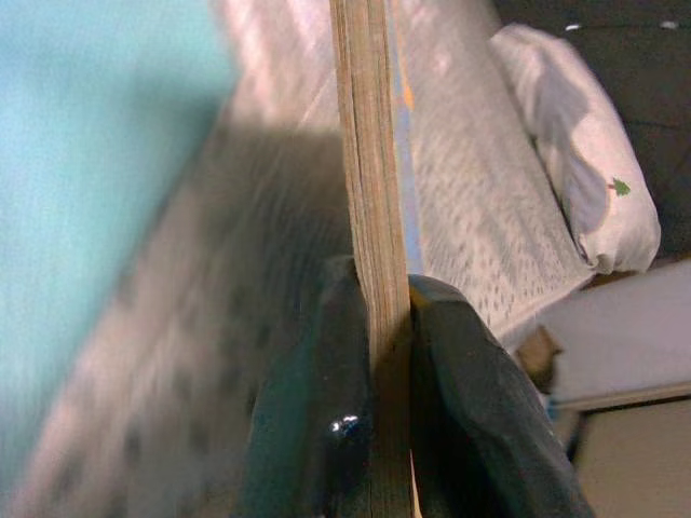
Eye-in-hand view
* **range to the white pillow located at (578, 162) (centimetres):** 73
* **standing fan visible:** NO
